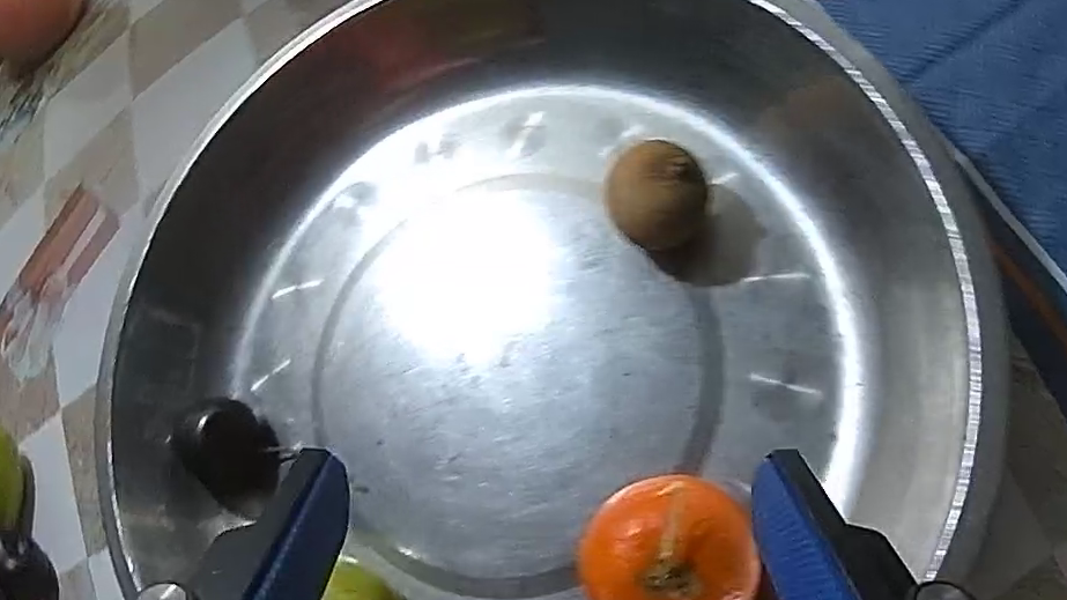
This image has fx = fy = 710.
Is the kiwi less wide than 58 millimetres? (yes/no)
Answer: yes
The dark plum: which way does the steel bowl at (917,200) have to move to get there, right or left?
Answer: left
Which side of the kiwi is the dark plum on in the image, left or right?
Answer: left
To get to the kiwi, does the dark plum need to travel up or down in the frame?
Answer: up
